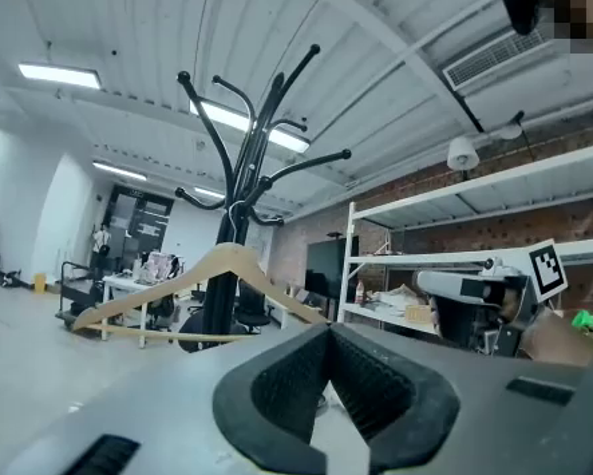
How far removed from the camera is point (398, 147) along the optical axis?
2175 millimetres

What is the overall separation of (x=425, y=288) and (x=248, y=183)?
338mm

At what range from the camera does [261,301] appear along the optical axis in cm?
337.0

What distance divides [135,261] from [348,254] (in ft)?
9.110

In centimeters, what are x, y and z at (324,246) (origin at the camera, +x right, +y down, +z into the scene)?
(37.3, 12.7, 266.8)

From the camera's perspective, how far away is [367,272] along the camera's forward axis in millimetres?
2350

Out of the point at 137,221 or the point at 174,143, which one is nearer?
the point at 174,143

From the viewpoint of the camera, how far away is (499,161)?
45.28 inches

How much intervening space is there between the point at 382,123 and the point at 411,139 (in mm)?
438

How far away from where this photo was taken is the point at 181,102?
199.7 cm

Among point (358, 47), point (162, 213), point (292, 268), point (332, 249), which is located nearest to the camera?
point (358, 47)

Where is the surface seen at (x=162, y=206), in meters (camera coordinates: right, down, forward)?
(-3.666, -0.803, 5.068)

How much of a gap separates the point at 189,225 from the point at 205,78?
4322 mm

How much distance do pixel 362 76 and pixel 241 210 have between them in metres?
1.786

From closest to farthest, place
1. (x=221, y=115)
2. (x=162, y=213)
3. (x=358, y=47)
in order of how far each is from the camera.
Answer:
(x=358, y=47) → (x=221, y=115) → (x=162, y=213)

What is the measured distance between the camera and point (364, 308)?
1520mm

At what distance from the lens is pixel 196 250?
527.8 cm

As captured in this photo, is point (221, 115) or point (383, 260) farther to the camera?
point (221, 115)

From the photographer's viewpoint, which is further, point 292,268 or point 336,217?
point 292,268

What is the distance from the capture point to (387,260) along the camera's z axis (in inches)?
55.34

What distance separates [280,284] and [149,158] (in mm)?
3967

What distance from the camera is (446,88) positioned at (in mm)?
1051

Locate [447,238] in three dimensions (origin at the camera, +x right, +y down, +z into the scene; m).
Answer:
(1.368, 0.023, 1.536)
